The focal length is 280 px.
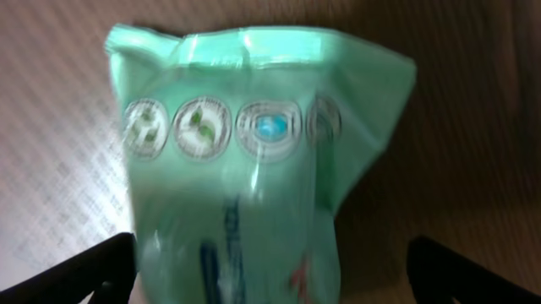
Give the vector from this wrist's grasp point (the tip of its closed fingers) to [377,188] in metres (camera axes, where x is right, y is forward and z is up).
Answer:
(0.042, 0.012, 0.019)

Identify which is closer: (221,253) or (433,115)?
(221,253)

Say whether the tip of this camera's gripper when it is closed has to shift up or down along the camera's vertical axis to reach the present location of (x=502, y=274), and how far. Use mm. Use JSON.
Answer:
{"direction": "down", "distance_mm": 23}

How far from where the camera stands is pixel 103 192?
0.10m

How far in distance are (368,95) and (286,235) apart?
0.04 meters

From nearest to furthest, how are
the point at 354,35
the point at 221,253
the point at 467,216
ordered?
the point at 221,253 < the point at 354,35 < the point at 467,216

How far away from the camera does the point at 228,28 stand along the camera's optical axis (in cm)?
8.7

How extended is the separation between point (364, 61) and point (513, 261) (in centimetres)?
12.8

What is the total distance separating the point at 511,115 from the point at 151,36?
0.422 feet

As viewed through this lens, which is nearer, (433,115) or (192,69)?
(192,69)

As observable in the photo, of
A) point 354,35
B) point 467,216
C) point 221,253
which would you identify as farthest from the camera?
point 467,216

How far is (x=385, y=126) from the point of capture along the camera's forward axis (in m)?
0.06

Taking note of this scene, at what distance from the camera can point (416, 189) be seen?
10.8 centimetres

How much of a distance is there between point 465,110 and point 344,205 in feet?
0.19

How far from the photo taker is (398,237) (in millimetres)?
114

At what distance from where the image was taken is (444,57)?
94mm

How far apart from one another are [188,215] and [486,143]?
11.1 cm

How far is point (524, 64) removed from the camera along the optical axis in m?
0.10

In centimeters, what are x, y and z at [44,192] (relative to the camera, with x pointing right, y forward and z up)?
(-8.3, 9.8, -1.5)

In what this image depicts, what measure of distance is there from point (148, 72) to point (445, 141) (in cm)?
10.5

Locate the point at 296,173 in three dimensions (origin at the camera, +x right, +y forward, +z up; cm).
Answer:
(0.5, 6.2, -0.5)

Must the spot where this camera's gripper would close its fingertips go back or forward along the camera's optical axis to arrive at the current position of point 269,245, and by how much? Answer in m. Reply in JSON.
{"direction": "back", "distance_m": 0.030}

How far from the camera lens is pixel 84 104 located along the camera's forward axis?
0.297 feet

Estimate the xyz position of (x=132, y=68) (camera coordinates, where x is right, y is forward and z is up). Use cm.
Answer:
(-3.9, 7.5, 2.3)

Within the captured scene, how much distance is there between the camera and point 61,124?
92mm

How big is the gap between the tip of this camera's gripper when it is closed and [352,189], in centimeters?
3.9
